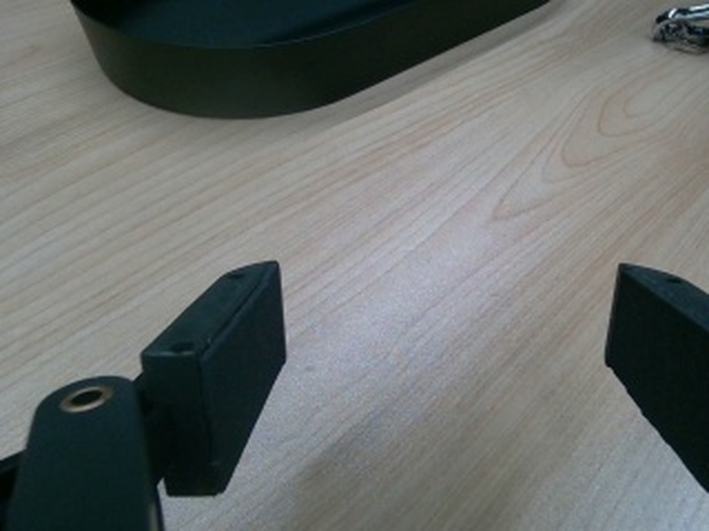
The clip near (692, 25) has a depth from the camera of 24.3 centimetres.
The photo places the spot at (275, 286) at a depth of 9.4 centimetres.
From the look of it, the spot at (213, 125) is 20.6 centimetres from the camera.
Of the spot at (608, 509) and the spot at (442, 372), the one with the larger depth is the spot at (442, 372).
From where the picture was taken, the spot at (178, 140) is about 19.9 centimetres away.
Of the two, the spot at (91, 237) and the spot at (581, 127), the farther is the spot at (581, 127).
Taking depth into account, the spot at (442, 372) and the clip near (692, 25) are 25.3 centimetres apart.
